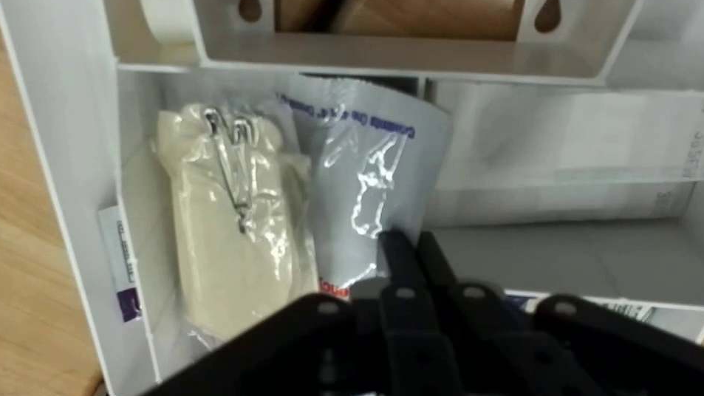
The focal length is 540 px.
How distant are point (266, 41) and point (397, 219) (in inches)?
2.84

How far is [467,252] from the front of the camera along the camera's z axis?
0.638 ft

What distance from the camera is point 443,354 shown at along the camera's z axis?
0.319 ft

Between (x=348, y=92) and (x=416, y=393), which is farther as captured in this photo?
(x=348, y=92)

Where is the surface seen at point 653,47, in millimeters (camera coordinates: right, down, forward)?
(96, -48, 183)

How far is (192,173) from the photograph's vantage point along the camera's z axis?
169 mm

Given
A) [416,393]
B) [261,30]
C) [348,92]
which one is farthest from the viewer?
[261,30]

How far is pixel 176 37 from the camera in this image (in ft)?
0.513

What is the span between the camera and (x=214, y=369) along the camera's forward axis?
9.6 centimetres

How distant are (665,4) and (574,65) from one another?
4.1 centimetres

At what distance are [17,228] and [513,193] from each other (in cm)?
21.9

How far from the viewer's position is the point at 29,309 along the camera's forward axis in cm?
26.9

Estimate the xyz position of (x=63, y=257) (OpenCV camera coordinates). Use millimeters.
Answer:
(-138, 28, 250)

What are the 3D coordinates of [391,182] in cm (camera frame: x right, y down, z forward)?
(1.2, -0.4, 16.3)

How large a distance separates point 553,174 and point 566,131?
0.057ft

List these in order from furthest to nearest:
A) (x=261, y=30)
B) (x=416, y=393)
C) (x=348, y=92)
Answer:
(x=261, y=30), (x=348, y=92), (x=416, y=393)

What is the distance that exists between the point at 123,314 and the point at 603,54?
18.9cm

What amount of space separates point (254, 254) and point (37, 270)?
0.145 metres

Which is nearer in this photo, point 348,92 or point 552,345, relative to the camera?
point 552,345

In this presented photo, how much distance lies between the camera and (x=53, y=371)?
0.292m

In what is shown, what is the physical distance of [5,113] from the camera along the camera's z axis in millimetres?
212

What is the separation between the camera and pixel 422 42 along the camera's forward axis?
18.4 centimetres

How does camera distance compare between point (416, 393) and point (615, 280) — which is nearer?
point (416, 393)
